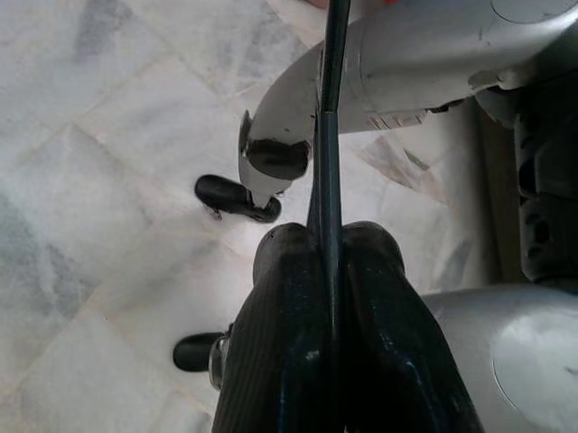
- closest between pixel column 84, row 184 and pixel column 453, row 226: Pixel column 84, row 184
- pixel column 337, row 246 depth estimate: 77 mm
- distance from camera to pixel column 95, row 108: 720 mm
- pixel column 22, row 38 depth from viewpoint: 702 mm
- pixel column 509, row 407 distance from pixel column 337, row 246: 154 mm
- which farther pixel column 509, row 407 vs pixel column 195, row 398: Pixel column 195, row 398
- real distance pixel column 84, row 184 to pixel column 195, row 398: 449 mm
